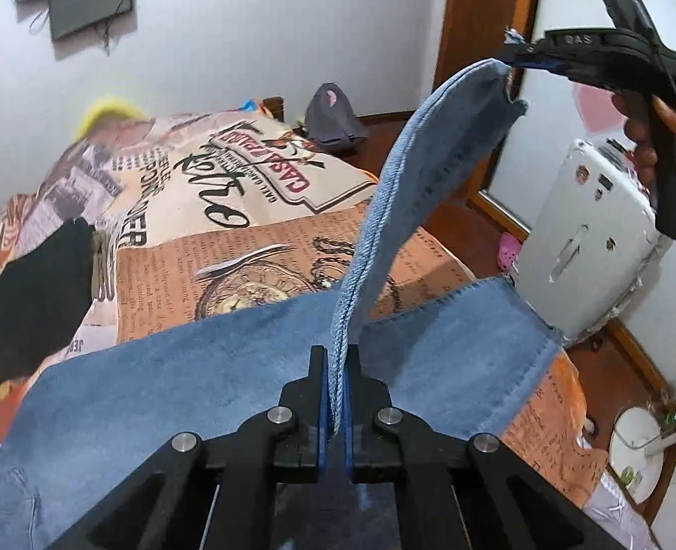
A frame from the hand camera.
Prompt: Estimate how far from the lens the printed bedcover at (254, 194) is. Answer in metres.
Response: Roughly 0.423 m.

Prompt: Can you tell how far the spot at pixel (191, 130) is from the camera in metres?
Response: Estimated at 0.579 m.

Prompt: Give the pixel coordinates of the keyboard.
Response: I don't see a keyboard.

